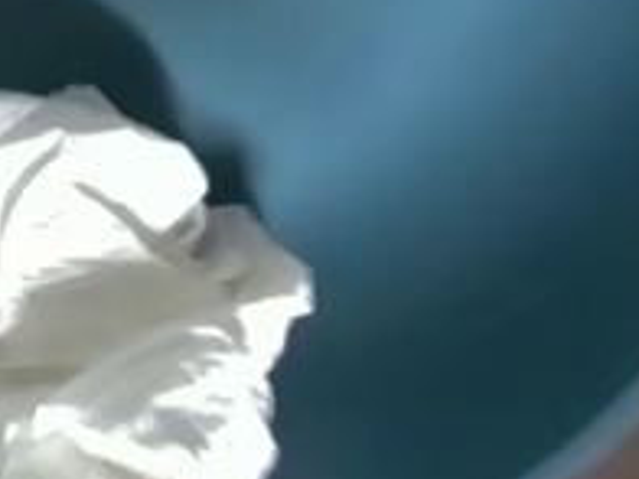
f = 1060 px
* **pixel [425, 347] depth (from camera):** 0.165 m
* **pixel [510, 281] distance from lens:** 0.167 m
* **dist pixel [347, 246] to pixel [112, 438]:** 0.063 m
